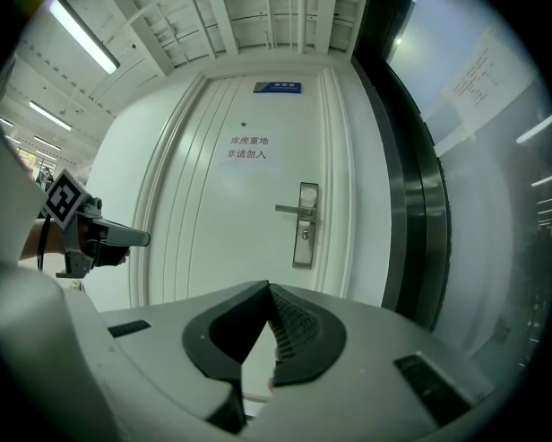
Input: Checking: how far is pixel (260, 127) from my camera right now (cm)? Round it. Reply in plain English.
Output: I'd estimate 59 cm.
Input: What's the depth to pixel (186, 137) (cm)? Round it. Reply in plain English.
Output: Estimated at 61 cm.
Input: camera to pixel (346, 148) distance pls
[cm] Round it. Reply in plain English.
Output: Looks like 49 cm.
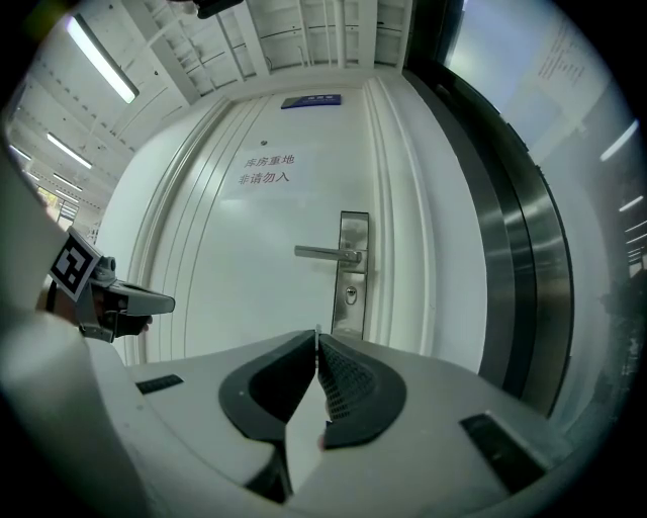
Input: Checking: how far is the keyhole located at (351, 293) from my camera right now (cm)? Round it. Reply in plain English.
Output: I'd estimate 33 cm.
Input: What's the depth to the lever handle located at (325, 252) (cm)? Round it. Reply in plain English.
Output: Estimated at 29 cm.
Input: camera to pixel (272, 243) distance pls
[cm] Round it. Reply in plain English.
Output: Looks like 38 cm.
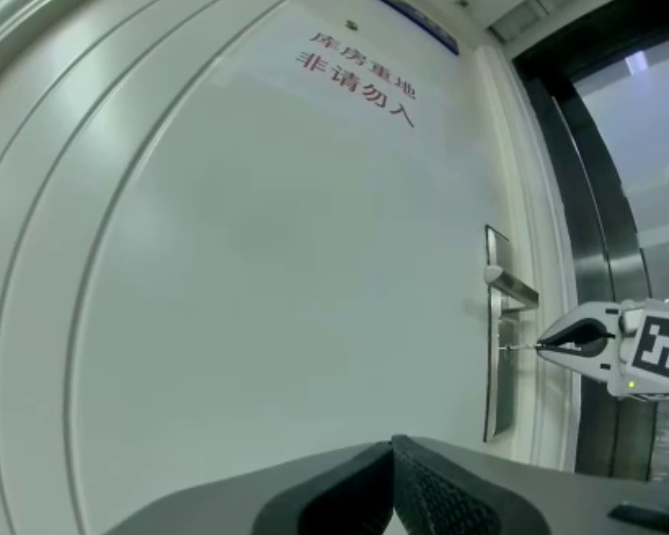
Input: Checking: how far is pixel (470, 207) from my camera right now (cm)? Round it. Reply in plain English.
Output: I'd estimate 35 cm.
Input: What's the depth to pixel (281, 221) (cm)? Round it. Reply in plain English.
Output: Estimated at 22 cm.
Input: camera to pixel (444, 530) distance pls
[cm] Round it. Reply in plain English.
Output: Looks like 5 cm.
